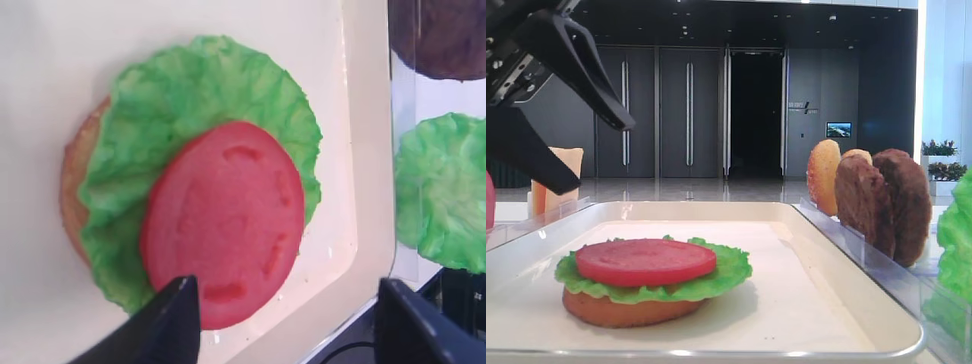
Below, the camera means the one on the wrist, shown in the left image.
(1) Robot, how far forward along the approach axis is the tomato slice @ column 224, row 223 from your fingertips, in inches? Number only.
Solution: 2.0
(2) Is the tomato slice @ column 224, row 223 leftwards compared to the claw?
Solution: yes
